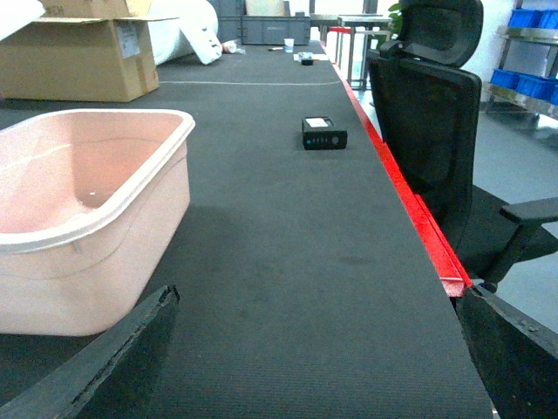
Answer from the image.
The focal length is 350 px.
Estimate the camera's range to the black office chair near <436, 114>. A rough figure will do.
87 cm.

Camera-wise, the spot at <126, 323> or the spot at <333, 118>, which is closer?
The spot at <126, 323>.

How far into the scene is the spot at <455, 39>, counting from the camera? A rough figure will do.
81 cm.

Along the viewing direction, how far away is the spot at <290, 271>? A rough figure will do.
44 cm.

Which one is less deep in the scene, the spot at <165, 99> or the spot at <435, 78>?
The spot at <435, 78>.

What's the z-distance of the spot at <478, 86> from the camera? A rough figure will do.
74 cm.

